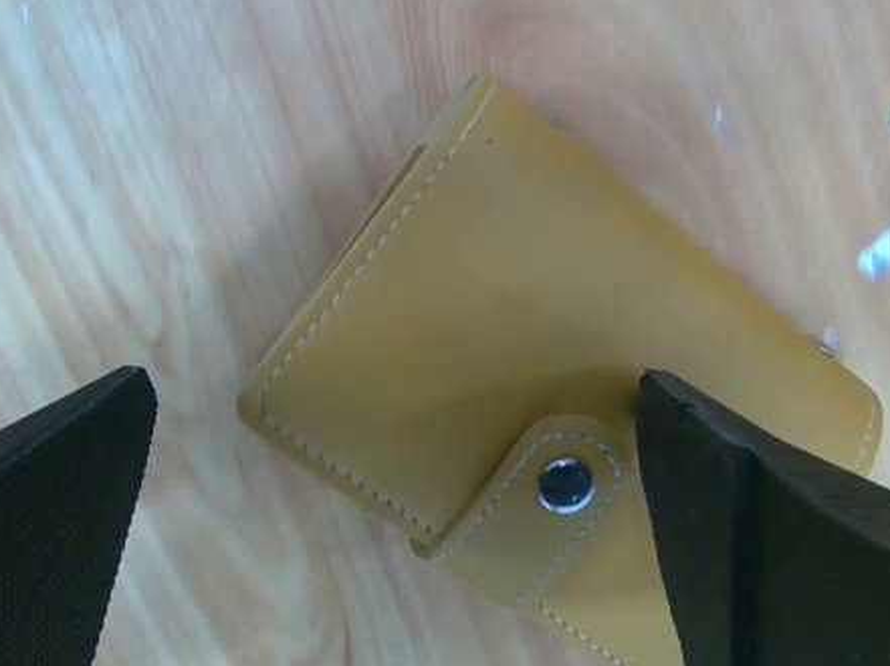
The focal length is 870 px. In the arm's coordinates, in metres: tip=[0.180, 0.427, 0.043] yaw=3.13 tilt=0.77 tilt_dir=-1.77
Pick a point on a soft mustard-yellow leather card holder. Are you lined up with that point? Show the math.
Soft mustard-yellow leather card holder: pixel (515, 287)
Going straight down, the gripper lands at: (393, 391)
Error right in the picture: about 0.020 m
Error up in the picture: about 0.018 m
Picture right, in the arm's axes = (cos(yaw), sin(yaw)) = (cos(3.13), sin(3.13)) = (-1.000, 0.012)
Picture up, in the arm's axes = (-sin(yaw), cos(yaw)) = (-0.012, -1.000)
Move = error right * picture right + error up * picture up = 0.020 * (-1.000, 0.012) + 0.018 * (-0.012, -1.000) = (-0.020, -0.018) m
Target = tip + move = (0.180, 0.427) + (-0.020, -0.018) = (0.160, 0.409) m
Distance to move = sqrt((-0.020)^2 + (-0.018)^2) = 0.027 m
Lined up (within 0.02 m)? 0.027 >= 0.02, so no
